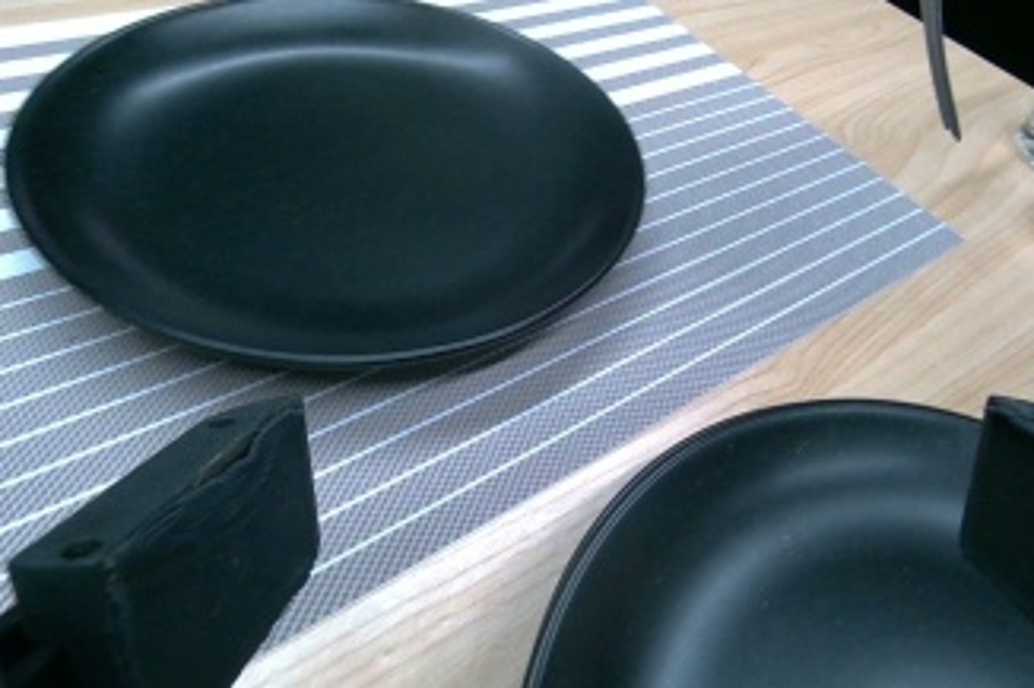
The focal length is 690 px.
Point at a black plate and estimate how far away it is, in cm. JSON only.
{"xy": [325, 182], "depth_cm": 25.5}
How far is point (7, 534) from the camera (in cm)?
17.1
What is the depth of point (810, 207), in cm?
31.4
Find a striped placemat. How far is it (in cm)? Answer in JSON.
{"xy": [45, 394], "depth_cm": 19.5}
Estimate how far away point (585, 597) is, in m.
0.15
